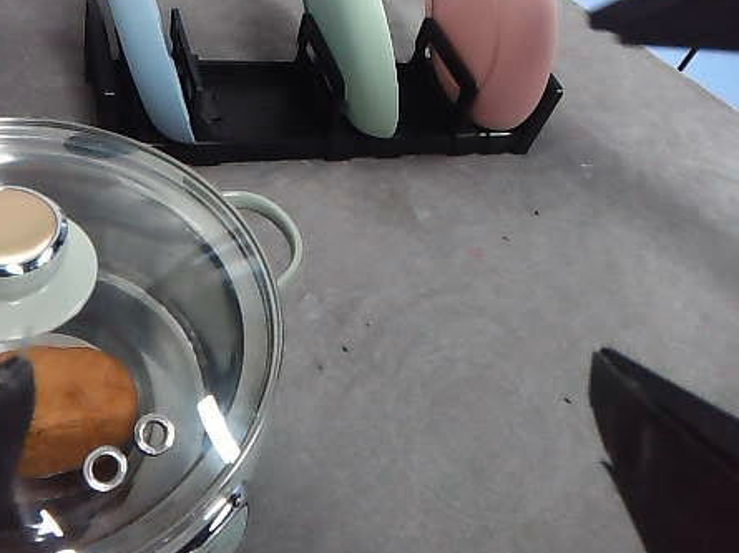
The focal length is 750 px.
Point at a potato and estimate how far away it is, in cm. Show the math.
Pixel: (85, 391)
Edges: (76, 467), (85, 348)
Apparent size = sqrt((85 - 76)^2 + (467 - 348)^2) = 119 px
Physical size ≈ 5.5 cm
Depth = focal length * physical size / apparent size = 750 * 5.5 / 119 = 34.7 cm
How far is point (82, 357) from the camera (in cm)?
37.1
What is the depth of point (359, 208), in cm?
63.1
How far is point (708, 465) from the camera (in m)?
0.09
